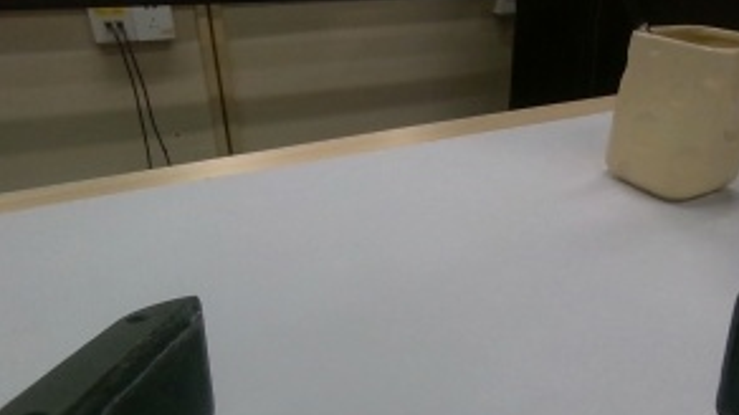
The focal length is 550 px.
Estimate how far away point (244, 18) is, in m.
1.361
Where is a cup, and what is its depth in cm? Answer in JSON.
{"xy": [702, 69], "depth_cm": 35.2}
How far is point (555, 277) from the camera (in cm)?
31.5
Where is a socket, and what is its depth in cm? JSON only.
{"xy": [148, 21], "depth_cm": 123.5}
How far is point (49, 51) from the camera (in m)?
1.172
